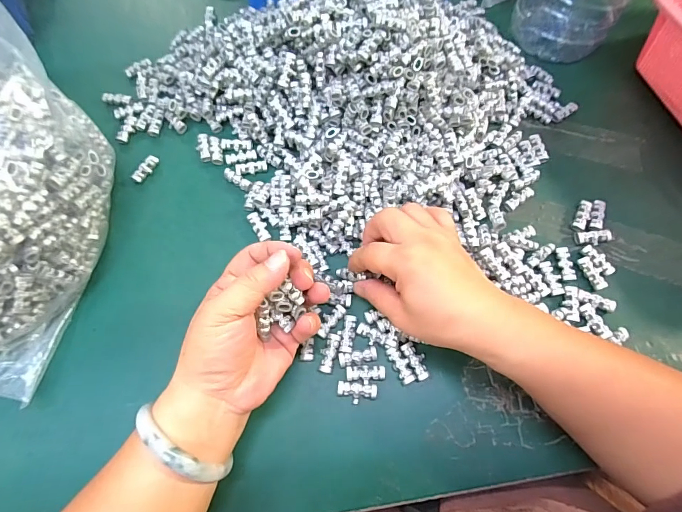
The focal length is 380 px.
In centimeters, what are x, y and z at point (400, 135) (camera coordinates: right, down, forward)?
(5.4, -11.1, 34.6)

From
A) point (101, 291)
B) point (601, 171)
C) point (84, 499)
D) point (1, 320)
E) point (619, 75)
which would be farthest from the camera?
point (619, 75)

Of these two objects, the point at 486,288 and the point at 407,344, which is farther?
the point at 407,344

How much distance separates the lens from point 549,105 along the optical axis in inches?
15.15

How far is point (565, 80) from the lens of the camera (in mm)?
410

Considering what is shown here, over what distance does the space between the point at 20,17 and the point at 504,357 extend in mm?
601

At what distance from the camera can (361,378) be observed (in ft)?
0.945

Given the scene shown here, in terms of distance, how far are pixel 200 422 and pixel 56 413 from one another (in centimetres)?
14.6

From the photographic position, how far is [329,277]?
1.027ft

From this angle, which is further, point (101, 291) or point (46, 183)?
point (101, 291)

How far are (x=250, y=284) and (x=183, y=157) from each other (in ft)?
0.712

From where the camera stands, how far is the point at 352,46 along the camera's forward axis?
33.7 centimetres

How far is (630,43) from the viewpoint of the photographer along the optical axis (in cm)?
43.0

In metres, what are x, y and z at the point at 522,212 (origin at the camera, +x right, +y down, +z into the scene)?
(0.169, -0.040, 0.350)

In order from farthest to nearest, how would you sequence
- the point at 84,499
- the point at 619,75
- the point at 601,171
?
the point at 619,75 → the point at 601,171 → the point at 84,499

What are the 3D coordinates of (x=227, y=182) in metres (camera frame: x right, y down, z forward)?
(-0.110, -0.071, 0.363)

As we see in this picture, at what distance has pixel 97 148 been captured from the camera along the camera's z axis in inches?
13.18

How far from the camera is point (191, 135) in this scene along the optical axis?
387mm

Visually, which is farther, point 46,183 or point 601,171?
point 601,171

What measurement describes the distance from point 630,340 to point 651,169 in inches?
7.19

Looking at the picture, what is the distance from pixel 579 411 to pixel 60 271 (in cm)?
37.6

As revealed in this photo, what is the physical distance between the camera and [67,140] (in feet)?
0.972

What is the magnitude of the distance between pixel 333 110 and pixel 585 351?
281 millimetres
